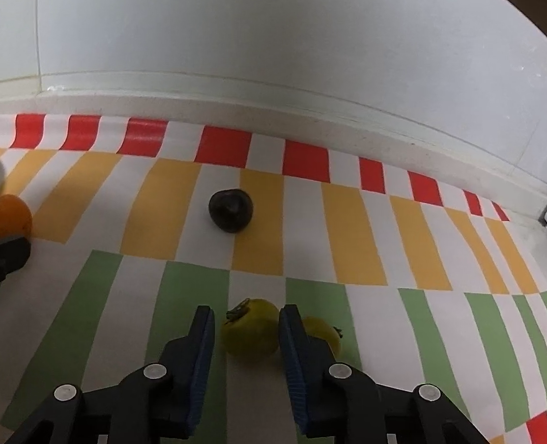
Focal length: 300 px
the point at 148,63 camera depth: 23.1 cm
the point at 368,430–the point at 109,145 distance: 27.6 cm
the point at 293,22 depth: 21.7 cm
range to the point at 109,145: 23.8 cm
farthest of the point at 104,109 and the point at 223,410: the point at 104,109
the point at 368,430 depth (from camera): 5.4 cm
